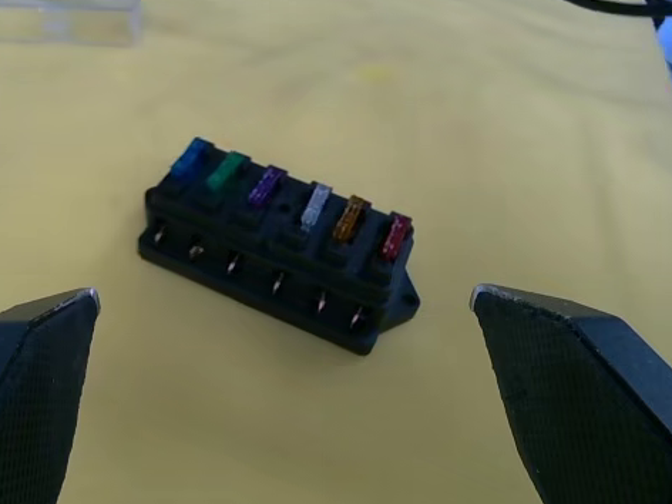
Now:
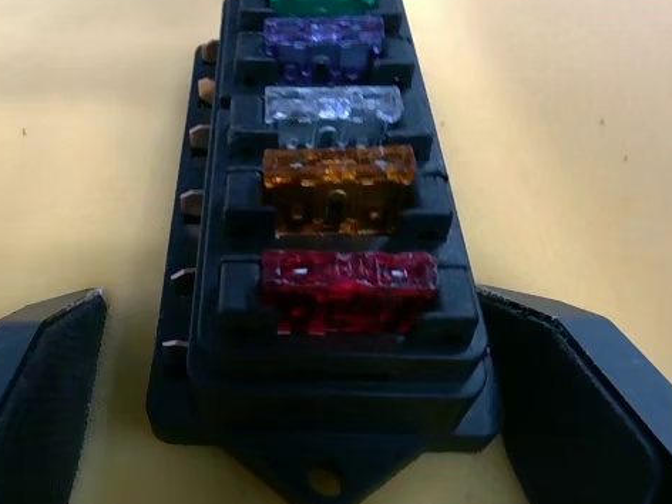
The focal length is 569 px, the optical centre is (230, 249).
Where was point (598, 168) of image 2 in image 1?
hidden
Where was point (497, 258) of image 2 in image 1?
[446, 349]
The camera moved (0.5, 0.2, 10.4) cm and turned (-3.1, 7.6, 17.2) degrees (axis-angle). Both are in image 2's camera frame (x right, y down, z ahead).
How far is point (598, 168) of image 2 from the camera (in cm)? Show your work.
Same point in image 1: hidden, so can't triangulate
Depth: about 11.9 cm
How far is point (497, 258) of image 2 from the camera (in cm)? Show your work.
Same point in image 1: (446, 349)
Lens distortion: small
With the camera's turn undone = (446, 349) rotated by (3.1, -7.6, -17.2) degrees = (378, 260)
Disparity in x = 378 - 497 = -119 px
Pixels from centre = 378 - 230 = 148 px
Depth = (focal length * move right - pixels from centre * move ahead) / disparity = (569 * 0.5 - 148 * 10.4) / (-119) = (284.5 - 1539.2) / (-119) = -1254.7 / (-119) = 10.5 cm
